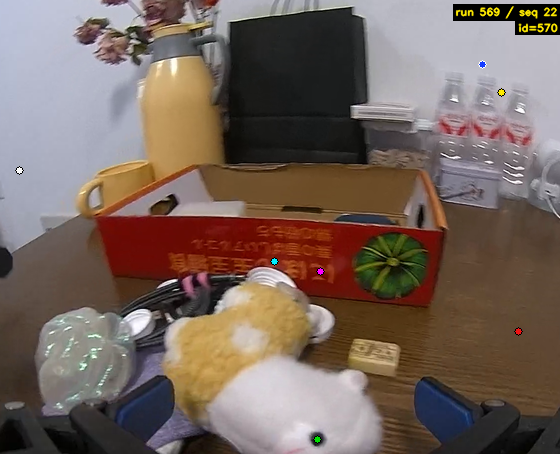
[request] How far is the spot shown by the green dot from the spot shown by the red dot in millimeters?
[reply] ~214mm
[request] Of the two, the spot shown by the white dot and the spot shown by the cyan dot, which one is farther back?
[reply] The spot shown by the white dot
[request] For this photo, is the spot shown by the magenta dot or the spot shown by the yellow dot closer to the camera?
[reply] The spot shown by the magenta dot
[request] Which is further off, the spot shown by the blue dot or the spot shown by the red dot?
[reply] The spot shown by the blue dot
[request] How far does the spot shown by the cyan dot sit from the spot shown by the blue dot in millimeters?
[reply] ~581mm
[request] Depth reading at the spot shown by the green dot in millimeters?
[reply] ~129mm
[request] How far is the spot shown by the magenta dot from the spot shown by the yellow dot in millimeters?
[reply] ~559mm
